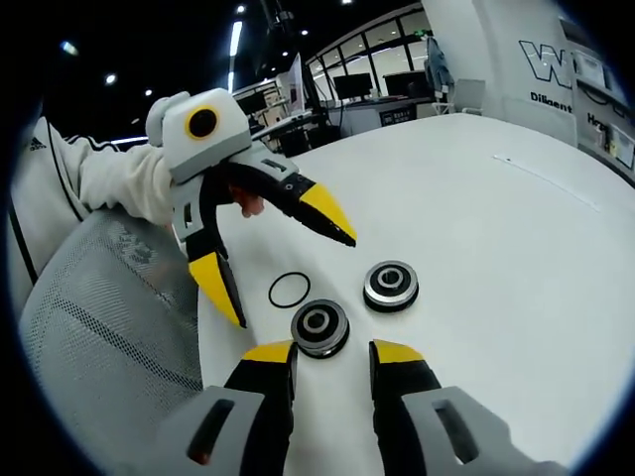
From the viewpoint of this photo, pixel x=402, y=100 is 1.735 m away.
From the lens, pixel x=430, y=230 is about 0.205 m away.
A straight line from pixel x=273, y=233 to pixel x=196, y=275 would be 0.178 m long.
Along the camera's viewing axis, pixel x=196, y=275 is 0.108 m out.
